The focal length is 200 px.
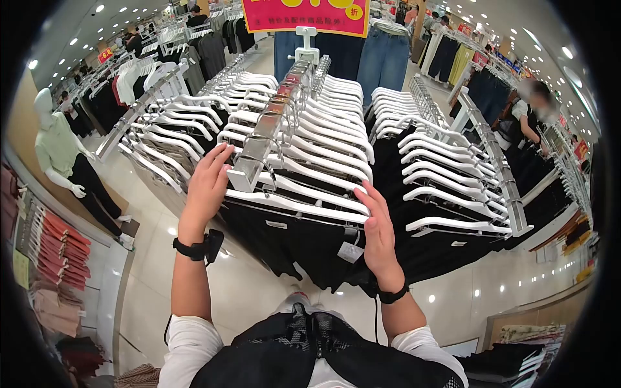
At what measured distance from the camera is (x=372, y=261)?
291mm

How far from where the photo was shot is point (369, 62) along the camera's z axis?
1708 mm

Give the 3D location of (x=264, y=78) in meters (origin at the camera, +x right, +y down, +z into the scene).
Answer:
(-0.199, -0.547, 0.881)

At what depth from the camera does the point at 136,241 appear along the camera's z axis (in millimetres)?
1562

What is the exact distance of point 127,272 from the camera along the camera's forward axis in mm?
1265

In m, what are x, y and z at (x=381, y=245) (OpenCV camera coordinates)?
(0.120, 0.090, 0.282)

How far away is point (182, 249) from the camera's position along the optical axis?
31.0 centimetres

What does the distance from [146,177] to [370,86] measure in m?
2.206

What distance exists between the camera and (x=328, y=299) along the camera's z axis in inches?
56.78

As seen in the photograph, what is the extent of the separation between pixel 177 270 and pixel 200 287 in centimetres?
5.7

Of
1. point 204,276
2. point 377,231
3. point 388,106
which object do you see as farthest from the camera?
point 388,106

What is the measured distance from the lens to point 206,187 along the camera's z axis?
32.3 centimetres

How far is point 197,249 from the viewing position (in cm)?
32.4

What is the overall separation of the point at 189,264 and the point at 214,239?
75 millimetres

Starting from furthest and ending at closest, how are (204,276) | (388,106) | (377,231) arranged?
(388,106) > (204,276) > (377,231)

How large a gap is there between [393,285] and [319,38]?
2.069 meters

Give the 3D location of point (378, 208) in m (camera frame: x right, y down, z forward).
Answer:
(0.118, 0.033, 0.302)

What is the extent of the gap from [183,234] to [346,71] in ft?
6.886

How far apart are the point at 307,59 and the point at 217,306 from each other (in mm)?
1703

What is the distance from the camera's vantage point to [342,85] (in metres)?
0.799

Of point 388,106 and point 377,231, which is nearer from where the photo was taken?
point 377,231
